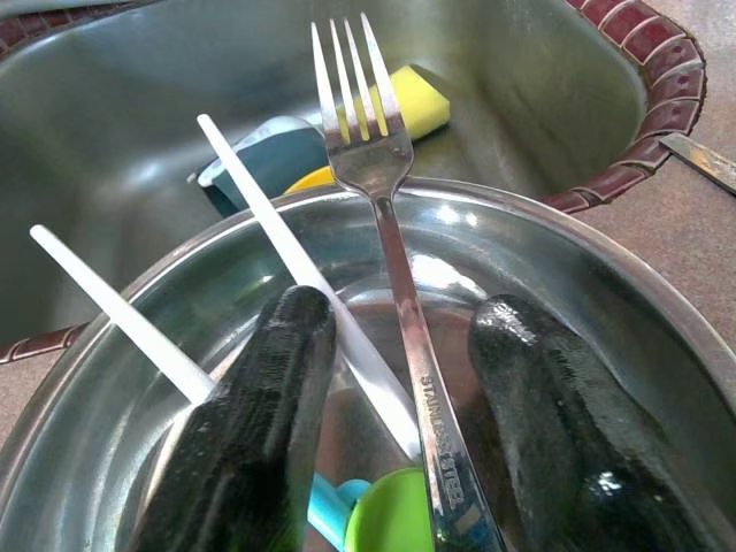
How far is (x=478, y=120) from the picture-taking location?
395 millimetres

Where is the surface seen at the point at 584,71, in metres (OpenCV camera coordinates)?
(0.108, -0.102, 0.233)

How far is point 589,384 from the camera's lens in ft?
0.218

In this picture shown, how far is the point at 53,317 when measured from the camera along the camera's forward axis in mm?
334

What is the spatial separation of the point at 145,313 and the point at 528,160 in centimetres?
28.3

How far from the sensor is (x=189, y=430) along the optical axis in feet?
0.204

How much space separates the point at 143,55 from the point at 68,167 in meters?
0.114

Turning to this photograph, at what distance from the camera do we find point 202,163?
447 millimetres

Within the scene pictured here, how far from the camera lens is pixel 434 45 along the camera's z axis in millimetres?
407

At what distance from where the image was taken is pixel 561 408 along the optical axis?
66 mm

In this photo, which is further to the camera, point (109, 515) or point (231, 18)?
point (231, 18)

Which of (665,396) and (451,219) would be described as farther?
(451,219)

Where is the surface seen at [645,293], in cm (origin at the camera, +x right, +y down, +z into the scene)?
(5.8, 0.4, 9.8)

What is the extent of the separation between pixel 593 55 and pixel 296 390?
231mm

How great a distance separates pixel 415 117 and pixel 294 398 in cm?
37.2

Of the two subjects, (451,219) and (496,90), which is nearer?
(451,219)

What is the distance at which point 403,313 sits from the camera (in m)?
0.106
